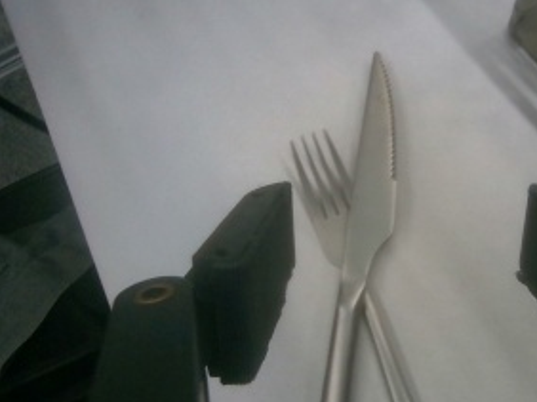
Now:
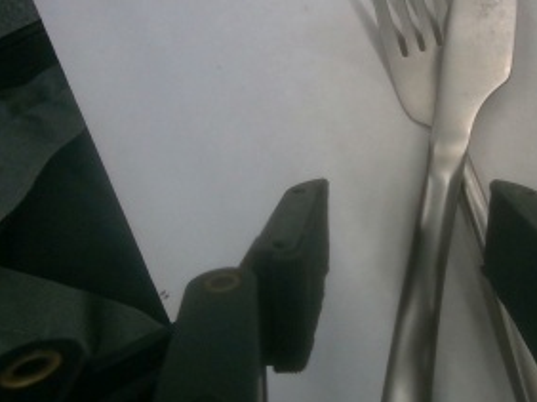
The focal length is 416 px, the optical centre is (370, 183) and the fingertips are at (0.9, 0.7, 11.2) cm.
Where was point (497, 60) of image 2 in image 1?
[387, 216]
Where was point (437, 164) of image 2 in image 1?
[345, 293]
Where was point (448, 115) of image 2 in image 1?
[354, 255]
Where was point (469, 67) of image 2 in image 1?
[368, 222]
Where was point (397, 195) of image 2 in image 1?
[320, 319]
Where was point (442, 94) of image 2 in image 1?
[350, 242]
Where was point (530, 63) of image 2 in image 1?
[410, 219]
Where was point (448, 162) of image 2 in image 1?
[352, 293]
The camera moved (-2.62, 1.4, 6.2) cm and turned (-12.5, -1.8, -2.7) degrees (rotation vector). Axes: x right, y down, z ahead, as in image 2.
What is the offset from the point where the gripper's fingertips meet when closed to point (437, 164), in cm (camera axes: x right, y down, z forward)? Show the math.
Match in image 1: (345, 293)
Lens distortion: small
Without the rotation = (345, 293) rotated by (12.5, 1.8, 2.7) degrees = (356, 199)
Shift in x = 356 - 437 = -81 px
Pixels from centre = 356 - 370 = -14 px
Depth = (focal length × move right - pixels from centre × move ahead) / shift = (416 × (-2.62) - (-14) × 6.2) / (-81) = (-1089.92 - (-86.8)) / (-81) = -1003.12 / (-81) = 12.4 cm
Right of the camera = (x - centre x) × depth / focal length = (437 - 370) × 12.4 / 416 = 2.0 cm
Down from the camera = (y - centre y) × depth / focal length = (164 - 183) × 12.4 / 416 = -0.6 cm
Offset = (right, down, depth) - fingertips = (2.0, -0.6, 12.4) - (0.9, 0.7, 11.2) = (1.1, -1.3, 1.2) cm
Between the fingers? maybe
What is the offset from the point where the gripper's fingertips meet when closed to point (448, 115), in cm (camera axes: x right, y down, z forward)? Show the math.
Match in image 1: (354, 255)
Lens distortion: small
Without the rotation = (354, 255) rotated by (12.5, 1.8, 2.7) degrees = (366, 163)
Shift in x = 366 - 448 = -82 px
Pixels from centre = 366 - 370 = -4 px
Depth = (focal length × move right - pixels from centre × move ahead) / shift = (416 × (-2.62) - (-4) × 6.2) / (-82) = (-1089.92 - (-24.8)) / (-82) = -1065.12 / (-82) = 13.0 cm
Right of the camera = (x - centre x) × depth / focal length = (448 - 370) × 13.0 / 416 = 2.4 cm
Down from the camera = (y - centre y) × depth / focal length = (115 - 183) × 13.0 / 416 = -2.1 cm
Offset = (right, down, depth) - fingertips = (2.4, -2.1, 13.0) - (0.9, 0.7, 11.2) = (1.5, -2.8, 1.8) cm
Between the fingers? no
